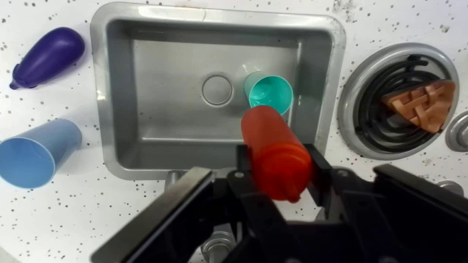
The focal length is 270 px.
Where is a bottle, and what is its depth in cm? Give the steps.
Pixel: (274, 148)
Endpoints: (250, 161), (304, 146)
Size in the image = √((304 - 250)² + (161 - 146)²) = 56 px
Real size ≈ 3.0 cm
Distance from the camera = focal length · real size / size in the image = 270 · 3.0 / 56 = 14.5 cm
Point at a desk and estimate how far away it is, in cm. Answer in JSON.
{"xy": [44, 218], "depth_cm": 31.5}
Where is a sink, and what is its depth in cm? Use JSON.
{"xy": [171, 99], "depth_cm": 34.2}
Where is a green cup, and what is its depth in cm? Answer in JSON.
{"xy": [269, 91], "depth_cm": 30.0}
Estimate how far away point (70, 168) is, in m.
0.297
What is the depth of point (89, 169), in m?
0.299
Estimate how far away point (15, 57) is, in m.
0.255
